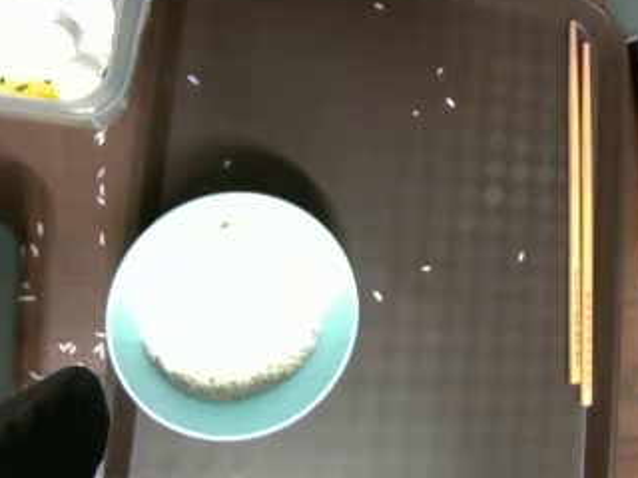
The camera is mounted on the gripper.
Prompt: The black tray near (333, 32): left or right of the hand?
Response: left

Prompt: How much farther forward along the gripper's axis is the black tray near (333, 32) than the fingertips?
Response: 32.0 centimeters

